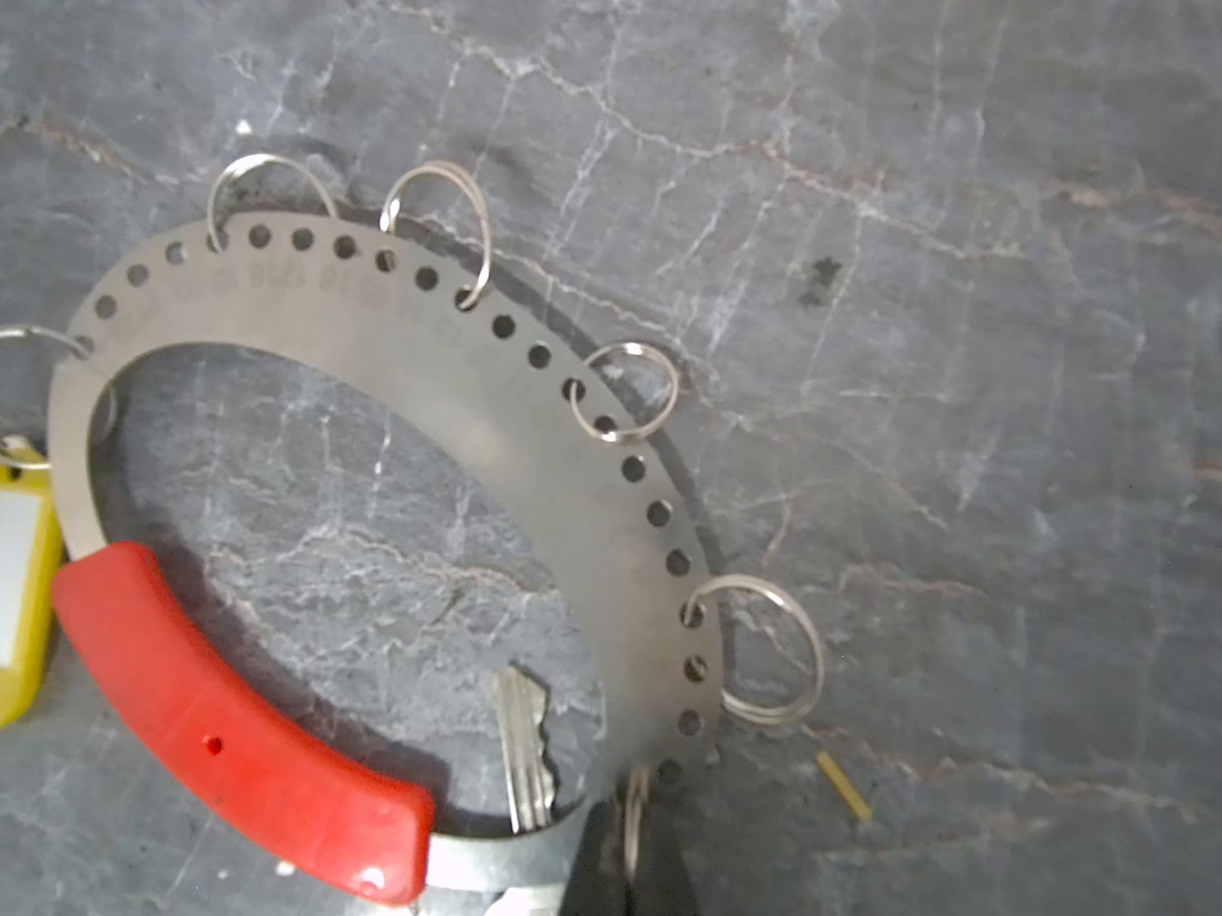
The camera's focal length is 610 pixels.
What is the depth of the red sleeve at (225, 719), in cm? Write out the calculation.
Actual size ≈ 8.2 cm
Endpoints: (58, 574), (423, 891)
Size in the image = sqrt((423 - 58)^2 + (891 - 574)^2) = 483 px
Depth = focal length * actual size / size in the image = 610 * 8.2 / 483 = 10.4 cm
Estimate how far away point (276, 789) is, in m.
0.101
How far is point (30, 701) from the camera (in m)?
0.112
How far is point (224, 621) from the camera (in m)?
0.111
